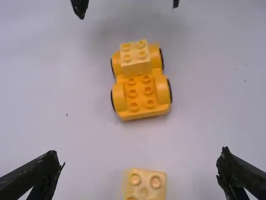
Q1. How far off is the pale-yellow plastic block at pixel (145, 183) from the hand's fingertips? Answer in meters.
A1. 0.039 m.

